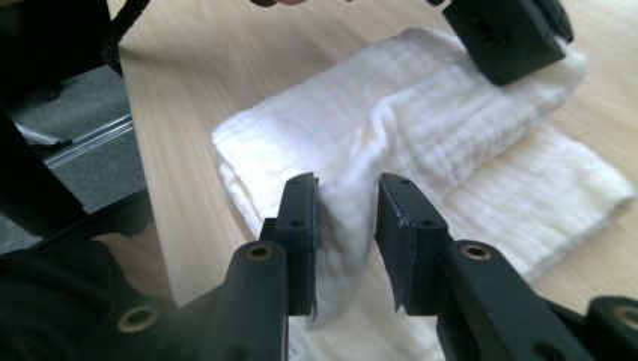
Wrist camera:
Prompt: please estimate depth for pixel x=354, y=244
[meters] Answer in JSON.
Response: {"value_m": 0.097}

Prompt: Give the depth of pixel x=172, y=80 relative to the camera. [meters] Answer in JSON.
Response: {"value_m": 0.232}

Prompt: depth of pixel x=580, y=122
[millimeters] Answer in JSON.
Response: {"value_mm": 160}

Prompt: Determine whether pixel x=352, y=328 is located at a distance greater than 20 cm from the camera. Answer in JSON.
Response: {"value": false}

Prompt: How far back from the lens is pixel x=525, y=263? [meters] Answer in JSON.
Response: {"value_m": 0.118}

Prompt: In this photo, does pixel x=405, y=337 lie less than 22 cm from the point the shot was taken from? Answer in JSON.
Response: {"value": true}

